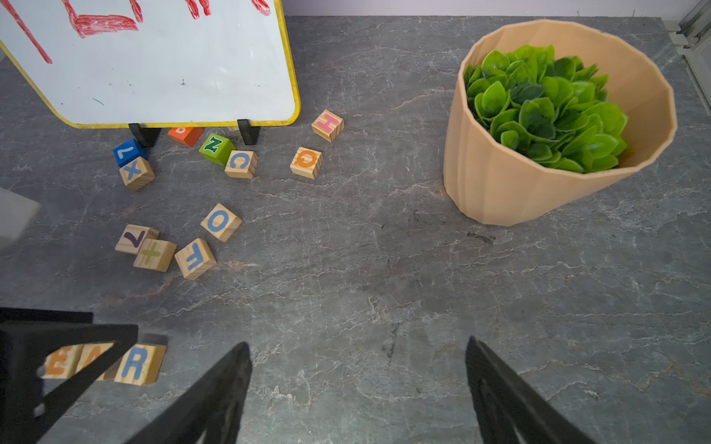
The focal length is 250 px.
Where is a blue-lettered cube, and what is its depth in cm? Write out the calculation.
Position in the image: (129, 150)
Opposite edges: (115, 158), (141, 148)
Size in the image = sqrt((141 - 115)^2 + (158 - 148)^2) = 28 px
Real size: about 3.5 cm
Depth = focal length * real size / size in the image = 250 * 3.5 / 28 = 31.2 cm
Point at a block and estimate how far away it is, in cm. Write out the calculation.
Position in the image: (220, 222)
Opposite edges: (209, 213), (233, 232)
Size in the image = sqrt((233 - 209)^2 + (232 - 213)^2) = 31 px
Real size: about 3.4 cm
Depth = focal length * real size / size in the image = 250 * 3.4 / 31 = 27.4 cm
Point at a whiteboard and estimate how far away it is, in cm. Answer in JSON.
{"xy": [149, 62], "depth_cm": 28.1}
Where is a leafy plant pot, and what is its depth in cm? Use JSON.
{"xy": [500, 187], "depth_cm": 18.7}
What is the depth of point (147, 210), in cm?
30.8
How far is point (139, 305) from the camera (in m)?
0.264
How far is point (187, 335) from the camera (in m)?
0.249
